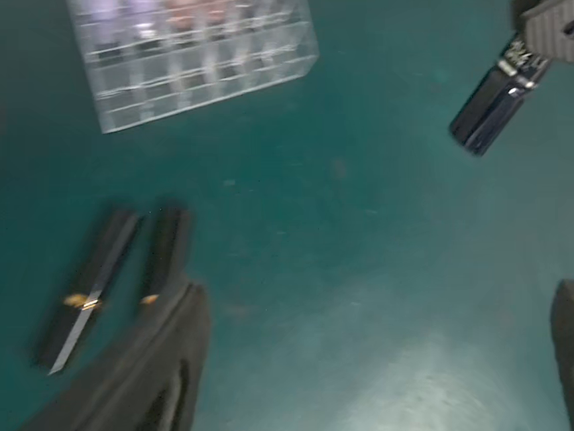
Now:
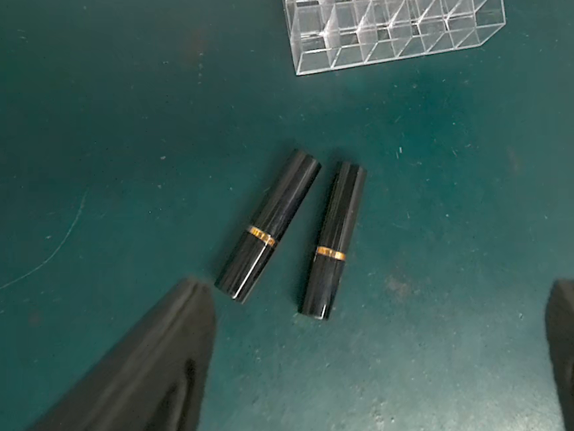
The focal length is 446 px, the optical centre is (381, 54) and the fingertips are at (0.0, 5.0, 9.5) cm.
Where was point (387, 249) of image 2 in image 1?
[222, 280]
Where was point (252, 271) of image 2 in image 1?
[72, 339]
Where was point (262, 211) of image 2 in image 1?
[82, 276]
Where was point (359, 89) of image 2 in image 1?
[178, 135]
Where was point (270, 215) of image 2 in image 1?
[93, 277]
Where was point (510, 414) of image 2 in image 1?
[351, 393]
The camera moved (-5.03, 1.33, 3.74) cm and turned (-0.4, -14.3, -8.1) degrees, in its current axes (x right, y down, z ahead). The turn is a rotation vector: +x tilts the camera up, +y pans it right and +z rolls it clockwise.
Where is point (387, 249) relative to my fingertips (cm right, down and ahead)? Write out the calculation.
Same point in image 1: (222, 280)
Lens distortion: small
Corrected for the turn = (222, 280) rotated by (0.4, 14.3, 8.1) degrees = (312, 247)
Disparity in x = 312 − 387 = -75 px
Pixels from centre = 312 − 381 = -69 px
Depth = (focal length × move right − pixels from centre × move ahead) ÷ disparity = (446 × (-5.03) − (-69) × 3.74) ÷ (-75) = (-2243.38 − (-258.06)) ÷ (-75) = -1985.32 ÷ (-75) = 26.5 cm
Right of the camera ≈ 0.4 cm
Down from the camera ≈ 10.8 cm
From the fingertips = (right, down, depth) − fingertips = (0.4, 10.8, 26.5) − (0.0, 5.0, 9.5) = (0.4, 5.8, 17.0) cm
If I closed now, would that point be between the fingertips? no
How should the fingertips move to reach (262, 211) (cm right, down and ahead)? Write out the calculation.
Same point in image 1: (82, 276)
Lens distortion: small
Corrected for the turn = (82, 276) rotated by (0.4, 14.3, 8.1) degrees = (200, 213)
Disparity in x = 200 − 262 = -62 px
Pixels from centre = 200 − 381 = -181 px
Depth = (focal length × move right − pixels from centre × move ahead) ÷ disparity = (446 × (-5.03) − (-181) × 3.74) ÷ (-62) = (-2243.38 − (-676.94)) ÷ (-62) = -1566.44 ÷ (-62) = 25.3 cm
Right of the camera ≈ -6.7 cm
Down from the camera ≈ 8.3 cm
From the fingertips = (right, down, depth) − fingertips = (-6.7, 8.3, 25.3) − (0.0, 5.0, 9.5) = (-6.7, 3.3, 15.8) cm
If I closed now, would that point be between the fingertips? no
